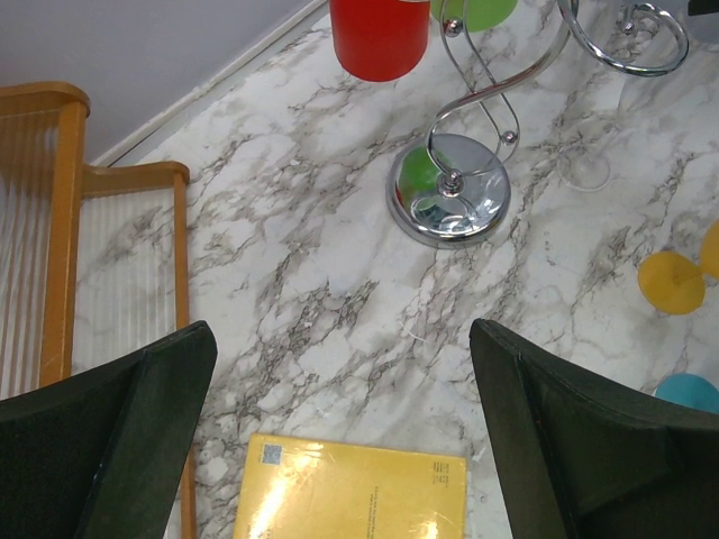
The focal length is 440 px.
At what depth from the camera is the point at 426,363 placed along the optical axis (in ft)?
1.550

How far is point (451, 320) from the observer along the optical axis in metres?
0.486

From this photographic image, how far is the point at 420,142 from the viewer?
54.5cm

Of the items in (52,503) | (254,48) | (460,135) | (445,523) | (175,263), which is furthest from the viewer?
(254,48)

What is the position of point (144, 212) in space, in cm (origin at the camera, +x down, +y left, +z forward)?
(-7.5, 26.4, 52.7)

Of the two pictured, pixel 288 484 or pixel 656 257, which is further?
pixel 656 257

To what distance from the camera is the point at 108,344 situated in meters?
0.479

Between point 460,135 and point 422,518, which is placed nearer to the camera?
point 422,518

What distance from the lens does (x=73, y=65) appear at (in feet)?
1.504

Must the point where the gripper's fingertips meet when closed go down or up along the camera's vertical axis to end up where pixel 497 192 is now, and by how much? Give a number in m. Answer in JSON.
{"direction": "up", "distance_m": 0.115}

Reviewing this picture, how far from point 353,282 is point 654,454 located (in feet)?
1.462

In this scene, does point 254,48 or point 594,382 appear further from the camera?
point 254,48

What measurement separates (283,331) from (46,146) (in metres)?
0.299

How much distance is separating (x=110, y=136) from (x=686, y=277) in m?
0.713

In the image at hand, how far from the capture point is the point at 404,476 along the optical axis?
1.395 feet

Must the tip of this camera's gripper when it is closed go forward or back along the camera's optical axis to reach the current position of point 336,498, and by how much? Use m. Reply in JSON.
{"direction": "forward", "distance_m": 0.270}

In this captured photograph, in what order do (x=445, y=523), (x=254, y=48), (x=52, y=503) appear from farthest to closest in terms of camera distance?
(x=254, y=48)
(x=445, y=523)
(x=52, y=503)

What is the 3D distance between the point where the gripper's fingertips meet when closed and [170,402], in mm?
58

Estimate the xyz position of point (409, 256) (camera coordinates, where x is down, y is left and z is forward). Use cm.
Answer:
(-2.2, -5.3, 51.0)

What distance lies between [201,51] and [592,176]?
0.520 meters

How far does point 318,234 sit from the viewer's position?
519mm

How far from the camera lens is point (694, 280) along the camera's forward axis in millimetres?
497

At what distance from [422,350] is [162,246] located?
0.323 meters

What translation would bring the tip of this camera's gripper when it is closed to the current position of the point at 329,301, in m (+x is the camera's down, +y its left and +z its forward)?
(0.011, 0.031, 0.345)

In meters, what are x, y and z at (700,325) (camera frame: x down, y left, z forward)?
(0.055, -0.374, 0.484)

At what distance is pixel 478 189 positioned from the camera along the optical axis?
512 millimetres

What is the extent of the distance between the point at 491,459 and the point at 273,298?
286 millimetres
